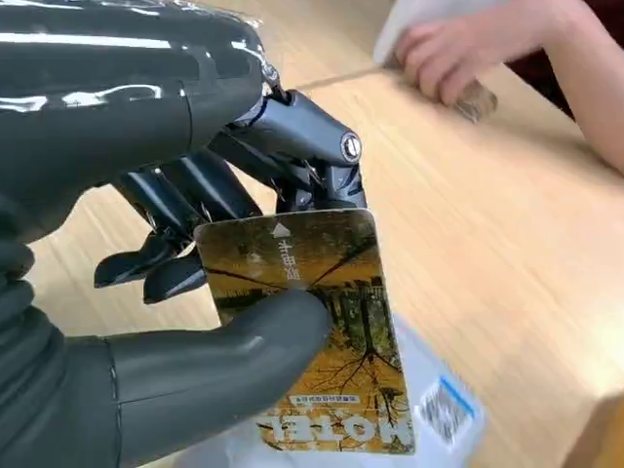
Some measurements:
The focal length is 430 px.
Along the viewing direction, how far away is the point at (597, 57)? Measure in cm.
32.7 cm
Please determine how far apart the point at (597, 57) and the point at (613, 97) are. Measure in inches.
1.4 in
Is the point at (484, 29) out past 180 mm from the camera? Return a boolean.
true
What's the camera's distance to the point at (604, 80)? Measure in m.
0.334 m
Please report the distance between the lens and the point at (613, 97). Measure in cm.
33.8 cm
